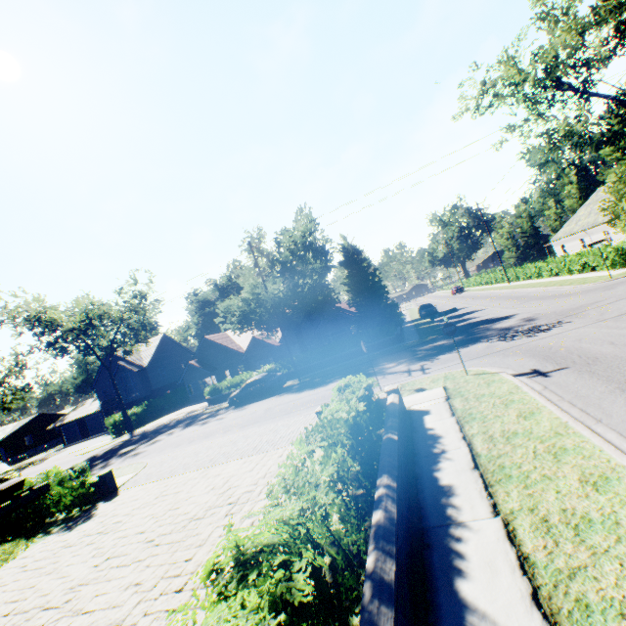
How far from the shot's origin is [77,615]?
6.14 meters

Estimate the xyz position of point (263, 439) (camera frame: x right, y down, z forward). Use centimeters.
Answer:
(-206, 527, 1303)

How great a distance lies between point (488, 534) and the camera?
439 centimetres

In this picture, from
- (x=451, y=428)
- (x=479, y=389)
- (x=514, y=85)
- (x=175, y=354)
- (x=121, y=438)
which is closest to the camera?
(x=451, y=428)

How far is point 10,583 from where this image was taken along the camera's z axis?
863 cm

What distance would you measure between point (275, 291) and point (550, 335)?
18.0m

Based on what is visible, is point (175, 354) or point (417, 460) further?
point (175, 354)

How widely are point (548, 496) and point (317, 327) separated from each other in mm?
31381

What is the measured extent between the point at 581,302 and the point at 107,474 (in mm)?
24415

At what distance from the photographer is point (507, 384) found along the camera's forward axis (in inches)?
364

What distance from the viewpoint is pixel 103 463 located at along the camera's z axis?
21.8m

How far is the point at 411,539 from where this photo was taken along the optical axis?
4805mm

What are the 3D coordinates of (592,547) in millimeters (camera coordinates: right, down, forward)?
(3288, 2758, 3686)

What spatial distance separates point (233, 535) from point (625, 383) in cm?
886

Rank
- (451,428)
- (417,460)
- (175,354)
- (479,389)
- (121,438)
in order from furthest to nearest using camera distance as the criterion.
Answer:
(175,354) → (121,438) → (479,389) → (451,428) → (417,460)

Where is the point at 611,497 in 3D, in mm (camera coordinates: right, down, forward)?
(4054, 2501, 4246)

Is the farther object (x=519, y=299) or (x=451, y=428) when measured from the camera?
(x=519, y=299)

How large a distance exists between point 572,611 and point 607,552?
0.92 m

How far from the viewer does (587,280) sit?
72.6ft

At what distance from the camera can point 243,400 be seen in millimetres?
24500

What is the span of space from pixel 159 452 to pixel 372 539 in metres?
18.0

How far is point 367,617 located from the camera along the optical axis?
3.06 meters

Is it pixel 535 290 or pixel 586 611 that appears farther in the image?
pixel 535 290
